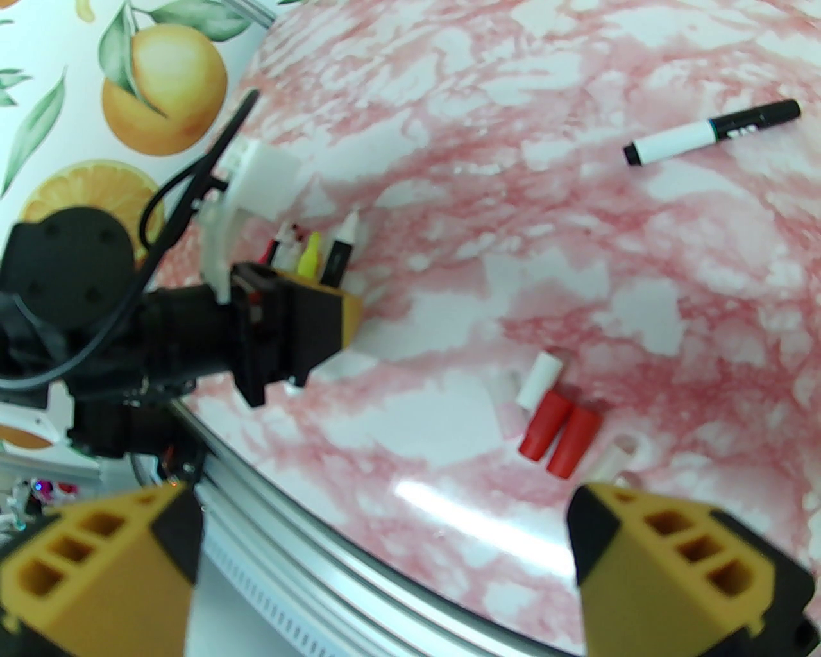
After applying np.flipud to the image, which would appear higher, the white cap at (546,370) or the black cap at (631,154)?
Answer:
The white cap
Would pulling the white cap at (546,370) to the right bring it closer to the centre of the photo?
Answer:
No
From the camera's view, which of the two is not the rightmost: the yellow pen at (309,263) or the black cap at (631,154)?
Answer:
The yellow pen
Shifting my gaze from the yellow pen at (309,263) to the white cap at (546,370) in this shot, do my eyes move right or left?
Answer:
Right
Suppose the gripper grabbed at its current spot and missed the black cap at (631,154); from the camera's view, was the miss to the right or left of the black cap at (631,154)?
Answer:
Left
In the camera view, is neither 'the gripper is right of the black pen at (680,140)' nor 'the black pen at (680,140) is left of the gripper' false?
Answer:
No
